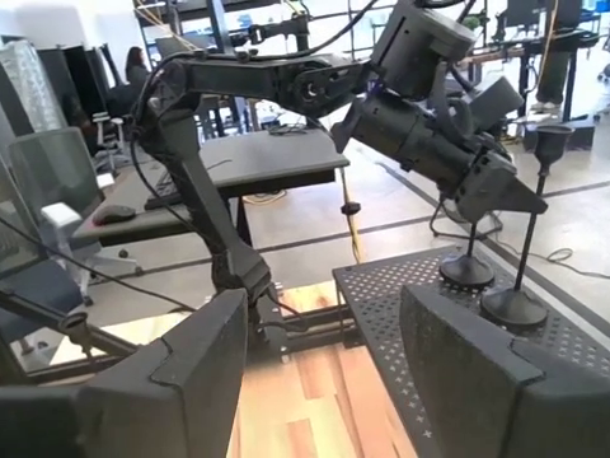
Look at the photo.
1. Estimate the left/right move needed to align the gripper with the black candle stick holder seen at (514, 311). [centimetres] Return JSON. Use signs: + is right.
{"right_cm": 23.6}
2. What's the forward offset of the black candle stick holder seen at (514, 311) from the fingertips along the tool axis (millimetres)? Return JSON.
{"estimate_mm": 295}
